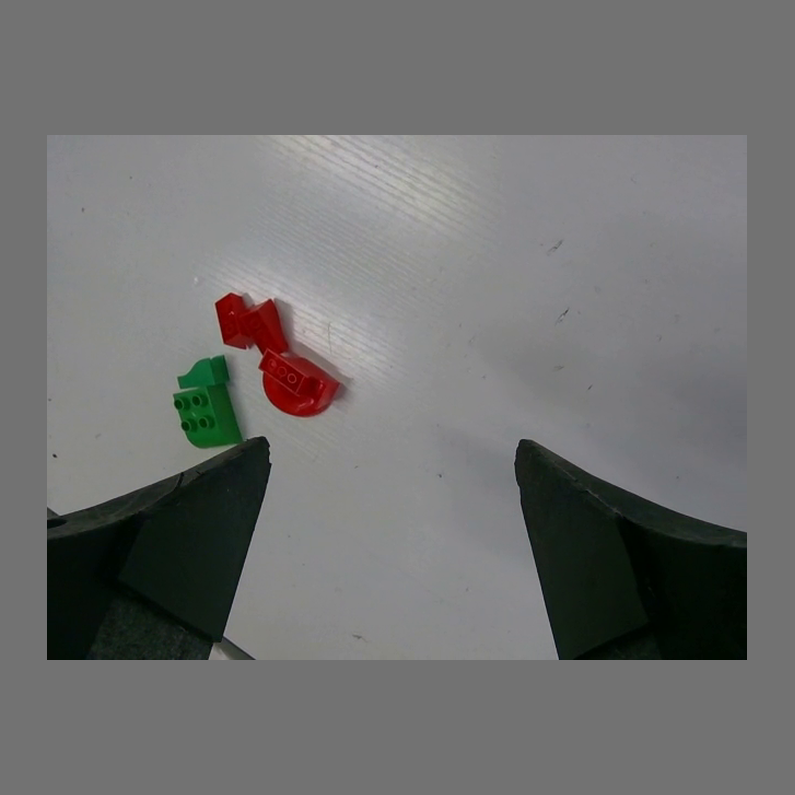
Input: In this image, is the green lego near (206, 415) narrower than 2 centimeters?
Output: no
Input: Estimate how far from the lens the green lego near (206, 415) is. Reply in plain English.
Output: The camera sees the green lego near (206, 415) at a depth of 29.9 centimeters.
